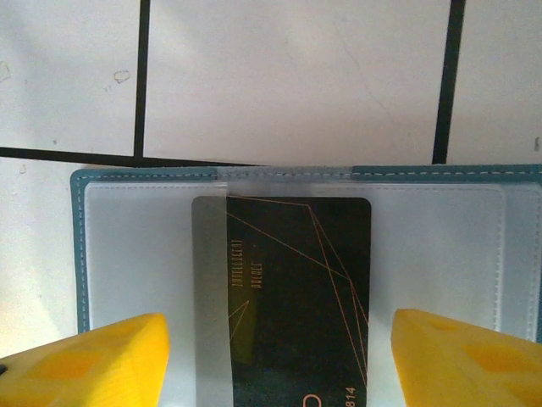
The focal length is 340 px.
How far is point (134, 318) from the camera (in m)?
0.087
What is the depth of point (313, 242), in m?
0.101
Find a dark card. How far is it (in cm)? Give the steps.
Position in the image: (300, 250)
Opposite edges: (229, 301), (368, 301)
Size in pixels = 368 - 229 = 139 px
Actual size ≈ 4.4 cm
Distance = focal length · actual size / size in pixels = 340 · 4.4 / 139 = 10.8 cm
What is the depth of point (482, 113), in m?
0.094
